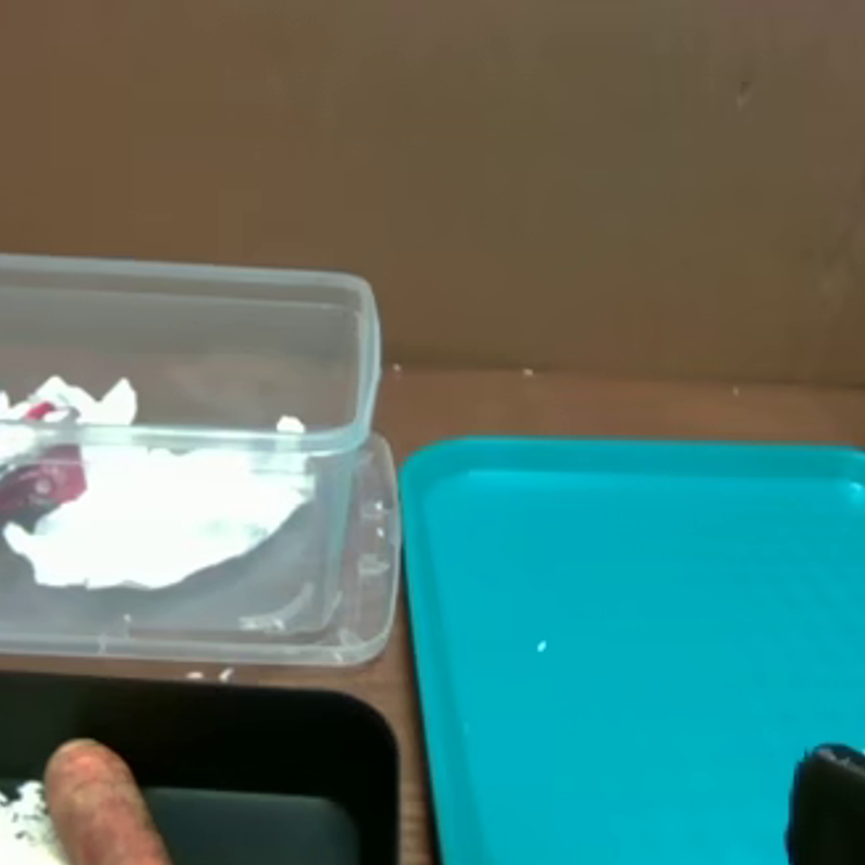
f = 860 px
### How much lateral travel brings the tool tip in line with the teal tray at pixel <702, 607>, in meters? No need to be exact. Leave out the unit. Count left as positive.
-0.14

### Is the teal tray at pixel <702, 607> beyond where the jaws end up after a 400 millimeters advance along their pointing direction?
Nope.

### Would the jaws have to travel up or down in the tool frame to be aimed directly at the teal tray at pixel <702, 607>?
down

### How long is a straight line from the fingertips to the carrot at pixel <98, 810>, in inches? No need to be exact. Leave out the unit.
7

